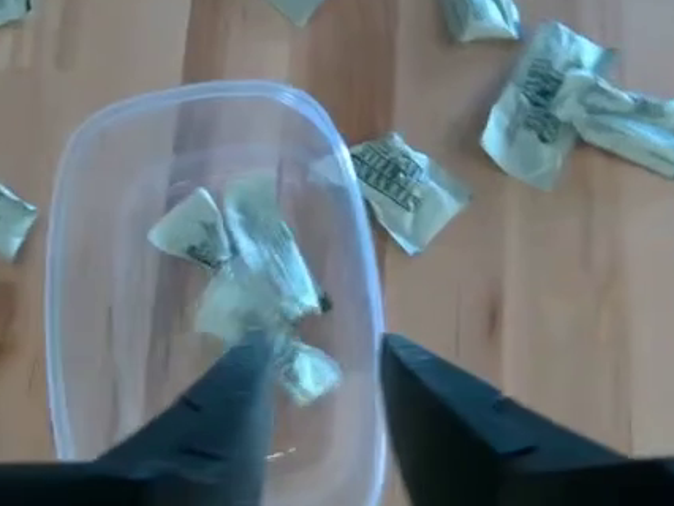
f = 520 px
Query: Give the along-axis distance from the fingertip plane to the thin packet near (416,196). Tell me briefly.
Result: Around 3.7 inches to go.
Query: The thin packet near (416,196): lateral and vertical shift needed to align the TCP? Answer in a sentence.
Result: 1.6 inches to the right and 0.5 inches up should do it.
